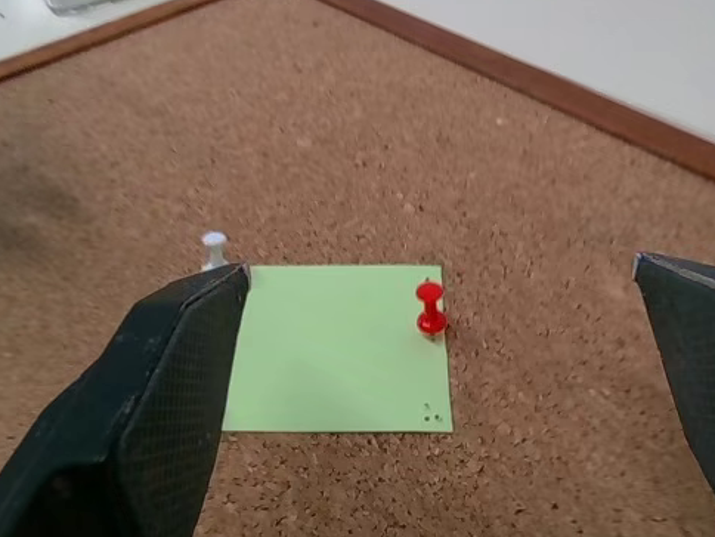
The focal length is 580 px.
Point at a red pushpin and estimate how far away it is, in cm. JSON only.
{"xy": [430, 308], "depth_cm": 15.4}
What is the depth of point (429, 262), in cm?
17.3
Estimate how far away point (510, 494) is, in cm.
12.5
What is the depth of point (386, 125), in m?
0.224
